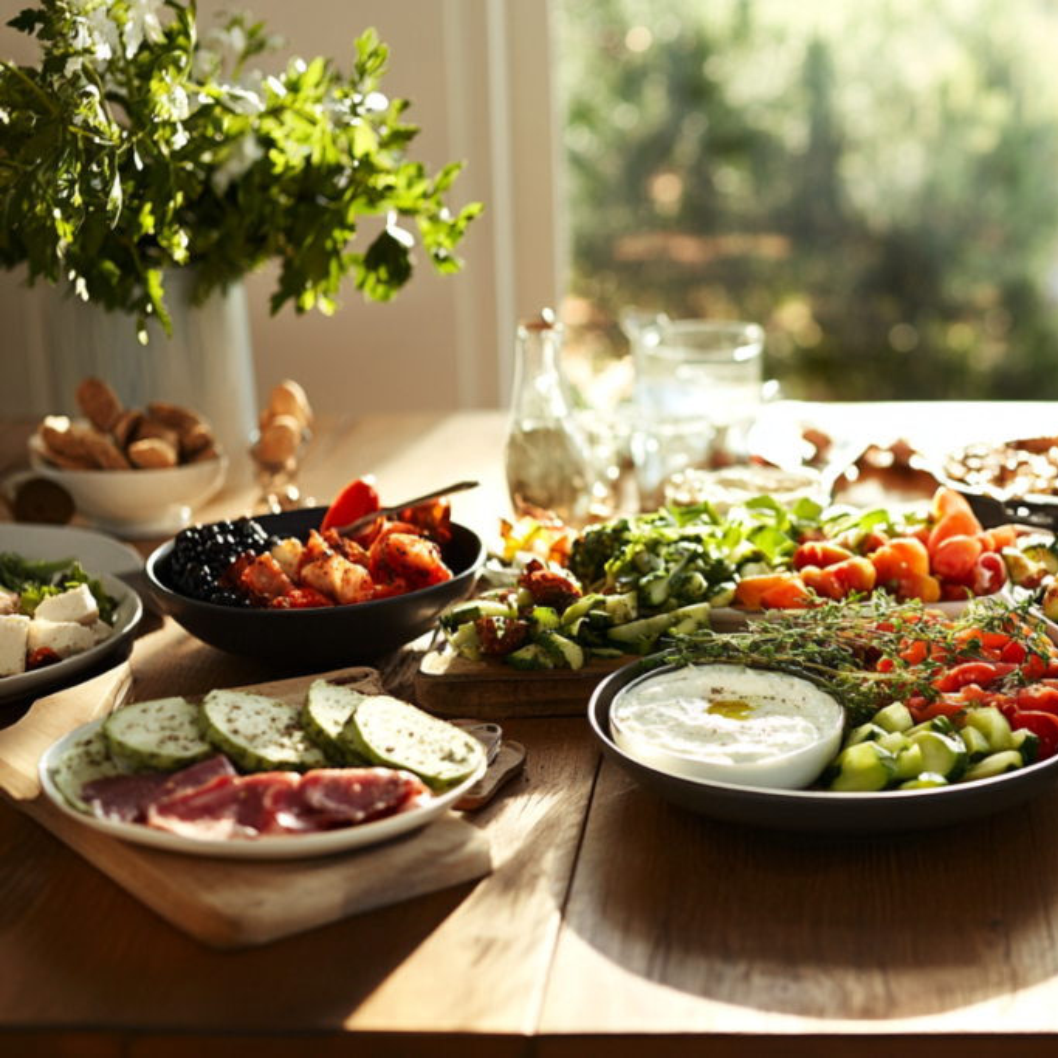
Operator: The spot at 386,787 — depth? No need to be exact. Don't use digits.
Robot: four feet
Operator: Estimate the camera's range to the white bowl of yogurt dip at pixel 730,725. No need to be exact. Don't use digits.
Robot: four feet
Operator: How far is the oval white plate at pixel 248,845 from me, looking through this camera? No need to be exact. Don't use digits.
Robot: four feet
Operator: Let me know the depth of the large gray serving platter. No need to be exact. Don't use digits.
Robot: four feet
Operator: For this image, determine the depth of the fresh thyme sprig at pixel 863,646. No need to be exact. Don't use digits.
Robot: five feet
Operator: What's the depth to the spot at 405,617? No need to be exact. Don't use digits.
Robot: five feet
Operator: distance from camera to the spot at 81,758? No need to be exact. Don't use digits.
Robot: four feet
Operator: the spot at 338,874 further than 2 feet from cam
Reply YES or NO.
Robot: YES
